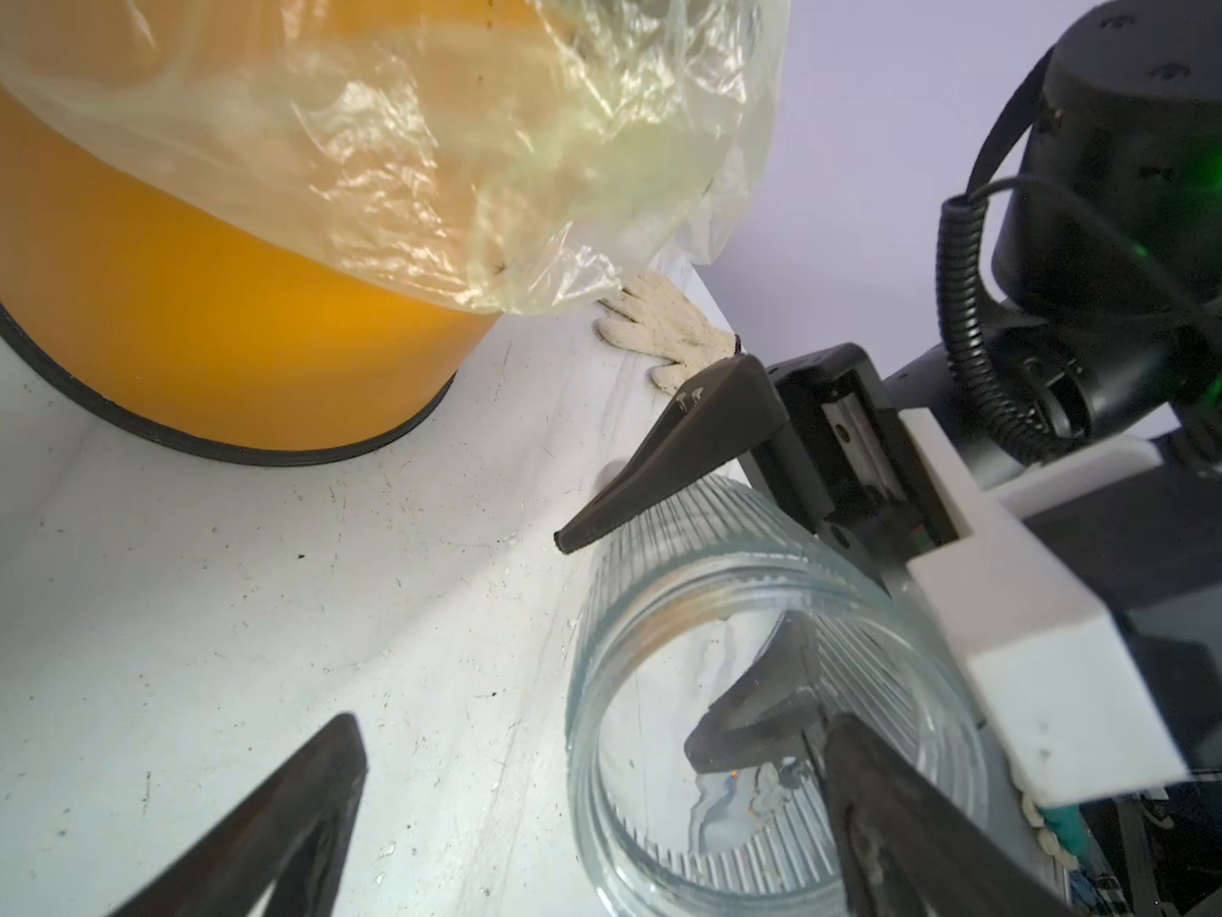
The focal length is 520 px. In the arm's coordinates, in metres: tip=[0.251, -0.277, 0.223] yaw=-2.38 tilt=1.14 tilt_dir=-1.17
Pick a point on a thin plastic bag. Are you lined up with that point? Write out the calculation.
Thin plastic bag: pixel (437, 159)
Where the gripper would land if it went straight down: (328, 769)
Gap right in the picture ≈ -0.057 m (measured in the arm's xy plane; from this camera angle, the point appears right of the landing spot)
Gap up in the picture ≈ 0.090 m
Picture right, in the arm's axes = (cos(yaw), sin(yaw)) = (cos(-2.38), sin(-2.38)) = (-0.724, -0.690)
Picture up, in the arm's axes = (-sin(yaw), cos(yaw)) = (0.690, -0.724)
Move = gap right * picture right + gap up * picture up = -0.057 * (-0.724, -0.690) + 0.090 * (0.690, -0.724) = (0.103, -0.026) m
Target = tip + move = (0.251, -0.277) + (0.103, -0.026) = (0.354, -0.303) m
Distance to move = sqrt(0.103^2 + (-0.026)^2) = 0.106 m
Lined up (within 0.02 m)? 0.106 >= 0.02, so no
